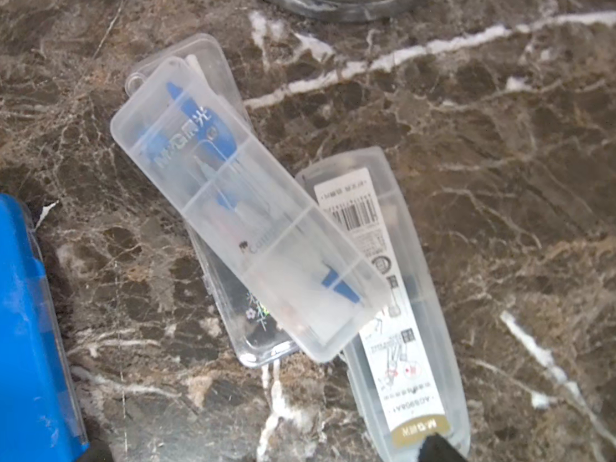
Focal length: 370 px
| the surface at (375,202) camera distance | 16.3 centimeters |
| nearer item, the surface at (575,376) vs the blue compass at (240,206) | The blue compass at (240,206) |
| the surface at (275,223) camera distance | 14.3 centimeters |
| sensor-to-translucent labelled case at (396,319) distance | 16.2 centimeters |
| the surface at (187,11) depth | 18.1 centimeters |
